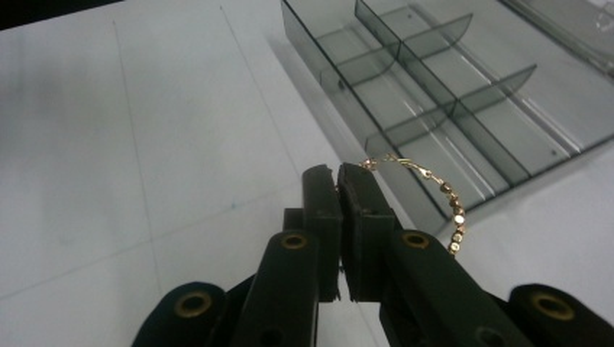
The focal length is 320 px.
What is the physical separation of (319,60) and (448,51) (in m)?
0.11

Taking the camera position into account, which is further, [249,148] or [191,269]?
[249,148]

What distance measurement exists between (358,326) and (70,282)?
0.15 meters

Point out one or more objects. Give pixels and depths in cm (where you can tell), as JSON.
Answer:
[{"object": "clear compartment box", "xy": [448, 93]}, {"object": "gold bead bracelet", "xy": [459, 220]}, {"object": "white table", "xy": [109, 180], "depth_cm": 20.0}]

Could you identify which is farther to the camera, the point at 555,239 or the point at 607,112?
the point at 607,112

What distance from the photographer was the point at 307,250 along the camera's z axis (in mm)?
68

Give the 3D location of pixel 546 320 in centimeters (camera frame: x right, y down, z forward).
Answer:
(3.9, 2.4, 5.1)

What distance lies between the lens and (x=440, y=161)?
0.627 feet

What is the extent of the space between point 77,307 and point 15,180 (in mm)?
104

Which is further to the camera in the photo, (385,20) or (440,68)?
(385,20)

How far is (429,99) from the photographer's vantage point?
0.698 feet

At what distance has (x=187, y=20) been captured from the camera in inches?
10.85

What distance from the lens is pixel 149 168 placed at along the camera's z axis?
0.20 m

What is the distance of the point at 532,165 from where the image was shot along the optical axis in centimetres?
18.8

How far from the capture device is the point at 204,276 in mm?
167

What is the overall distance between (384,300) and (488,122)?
0.582ft

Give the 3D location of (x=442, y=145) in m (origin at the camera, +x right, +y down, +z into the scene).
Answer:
(0.085, -0.017, 0.196)

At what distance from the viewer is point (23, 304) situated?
0.17 meters
